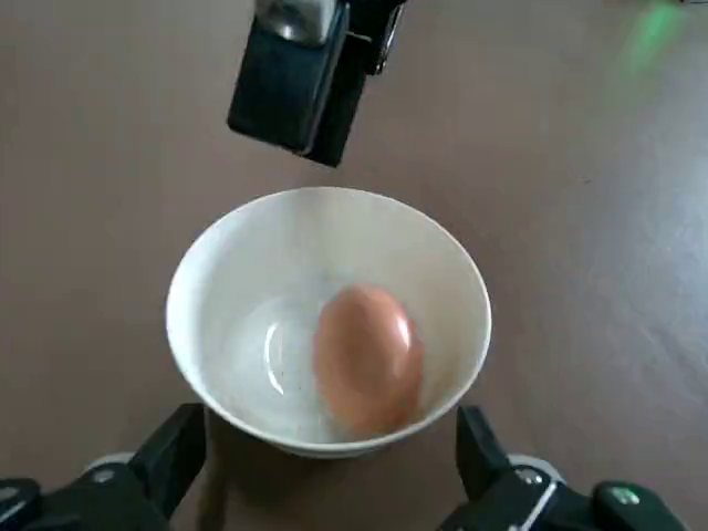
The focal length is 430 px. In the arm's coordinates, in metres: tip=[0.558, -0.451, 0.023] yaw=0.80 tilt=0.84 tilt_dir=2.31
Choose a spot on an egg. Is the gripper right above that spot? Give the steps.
Egg: at (366, 360)
Going straight down, the gripper lands at: (332, 419)
Gap right in the picture: about 0.012 m
Gap up in the picture: about 0.019 m
Picture right, in the arm's axes = (cos(yaw), sin(yaw)) = (cos(0.80), sin(0.80)) = (0.697, 0.717)
Picture up, in the arm's axes = (-sin(yaw), cos(yaw)) = (-0.717, 0.697)
Move = gap right * picture right + gap up * picture up = 0.012 * (0.697, 0.717) + 0.019 * (-0.717, 0.697) = (-0.005, 0.022) m
Target = tip + move = (0.558, -0.451) + (-0.005, 0.022) = (0.553, -0.429) m
Length of the move = sqrt((-0.005)^2 + 0.022^2) = 0.023 m
Lined up (within 0.02 m)? 0.023 >= 0.02, so no
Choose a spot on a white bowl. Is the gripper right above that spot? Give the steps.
White bowl: at (238, 321)
Going straight down, the gripper lands at: (332, 419)
Gap right in the picture: about -0.040 m
Gap up in the picture: about 0.035 m
Picture right, in the arm's axes = (cos(yaw), sin(yaw)) = (cos(0.80), sin(0.80)) = (0.697, 0.717)
Picture up, in the arm's axes = (-sin(yaw), cos(yaw)) = (-0.717, 0.697)
Move = gap right * picture right + gap up * picture up = -0.040 * (0.697, 0.717) + 0.035 * (-0.717, 0.697) = (-0.053, -0.004) m
Target = tip + move = (0.558, -0.451) + (-0.053, -0.004) = (0.505, -0.455) m
Length of the move = sqrt((-0.053)^2 + (-0.004)^2) = 0.053 m
Lined up (within 0.02 m)? 0.053 >= 0.02, so no
